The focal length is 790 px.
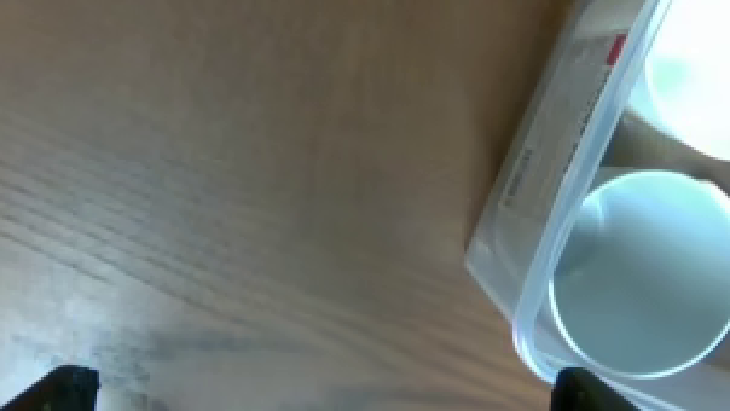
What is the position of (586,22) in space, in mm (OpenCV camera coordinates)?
(94, -78, 336)

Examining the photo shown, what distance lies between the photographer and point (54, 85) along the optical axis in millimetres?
324

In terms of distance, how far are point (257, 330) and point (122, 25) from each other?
0.489ft

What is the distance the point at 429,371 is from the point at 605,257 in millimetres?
97

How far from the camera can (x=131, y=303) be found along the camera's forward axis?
1.147ft

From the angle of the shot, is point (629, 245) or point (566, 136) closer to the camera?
point (566, 136)

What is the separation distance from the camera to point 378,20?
345 millimetres

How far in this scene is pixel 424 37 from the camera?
35.1 cm

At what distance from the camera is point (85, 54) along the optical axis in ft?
1.064

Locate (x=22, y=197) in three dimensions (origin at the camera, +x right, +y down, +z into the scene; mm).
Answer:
(-148, -4, 331)

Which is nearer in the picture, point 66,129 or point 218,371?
point 66,129

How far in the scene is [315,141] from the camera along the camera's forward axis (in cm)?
35.1

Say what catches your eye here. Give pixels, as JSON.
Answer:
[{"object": "container", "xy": [535, 189]}]

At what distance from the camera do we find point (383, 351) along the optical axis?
1.235ft

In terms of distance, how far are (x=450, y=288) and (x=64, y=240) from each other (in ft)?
0.581

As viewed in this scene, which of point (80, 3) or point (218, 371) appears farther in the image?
point (218, 371)

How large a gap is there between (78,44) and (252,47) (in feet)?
0.244

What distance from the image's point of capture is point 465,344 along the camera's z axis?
38.4 centimetres
